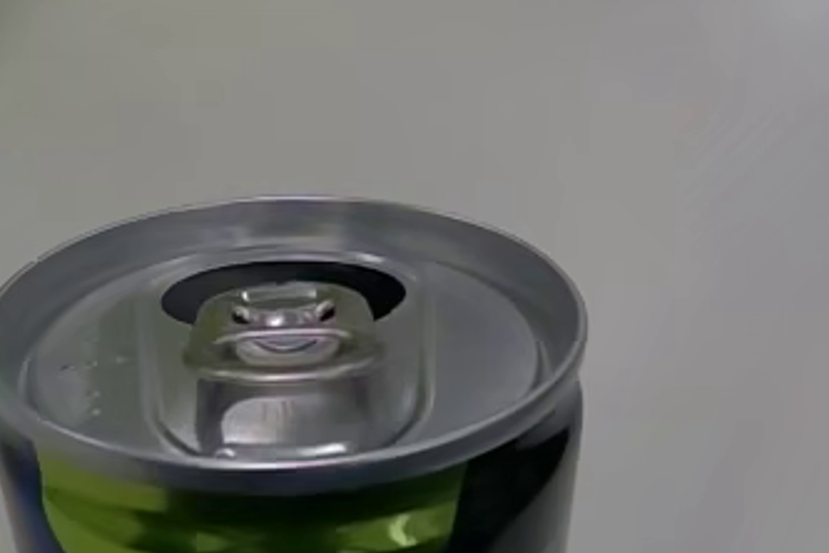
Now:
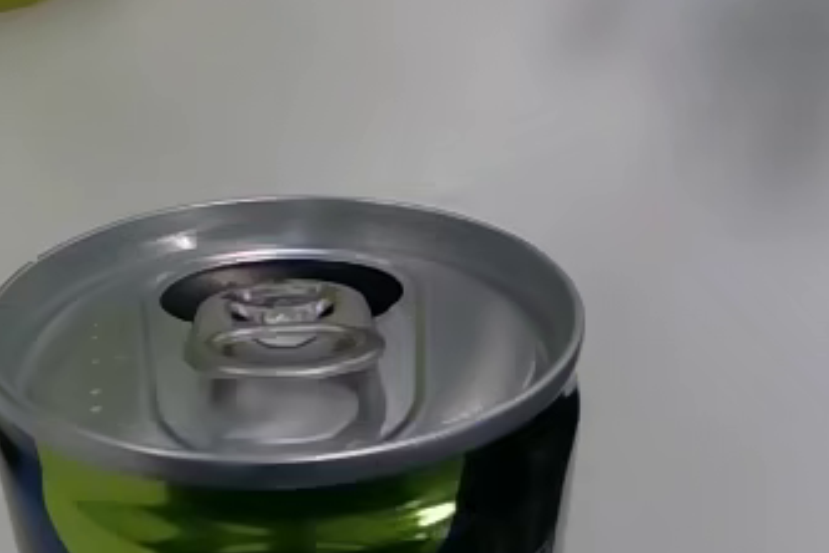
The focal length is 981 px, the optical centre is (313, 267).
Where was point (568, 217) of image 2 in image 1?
out of view
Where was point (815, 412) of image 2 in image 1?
out of view
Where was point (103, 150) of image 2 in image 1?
out of view
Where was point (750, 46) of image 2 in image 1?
out of view
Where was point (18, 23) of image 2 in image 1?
out of view
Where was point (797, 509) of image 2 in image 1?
out of view
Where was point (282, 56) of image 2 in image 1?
out of view
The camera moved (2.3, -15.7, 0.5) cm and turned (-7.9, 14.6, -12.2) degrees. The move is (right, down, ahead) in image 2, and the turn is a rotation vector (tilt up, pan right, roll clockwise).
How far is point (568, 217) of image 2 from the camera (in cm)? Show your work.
Match in image 1: out of view, so can't triangulate
Estimated depth: about 44.6 cm
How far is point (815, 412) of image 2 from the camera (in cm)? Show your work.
Match in image 1: out of view, so can't triangulate
Estimated depth: about 42.5 cm
